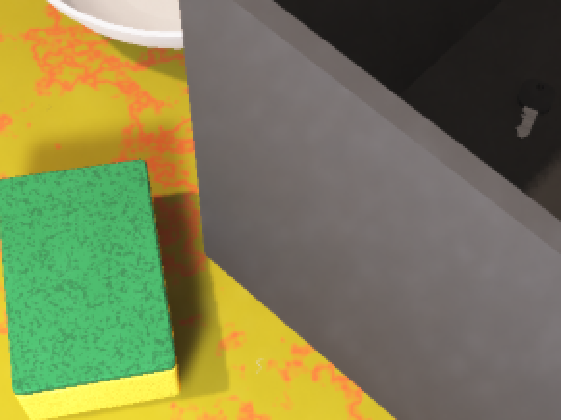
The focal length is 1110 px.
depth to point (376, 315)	0.447 m
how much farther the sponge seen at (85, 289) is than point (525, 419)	0.094 m
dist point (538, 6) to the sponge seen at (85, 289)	0.310 m
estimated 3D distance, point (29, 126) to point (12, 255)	0.104 m
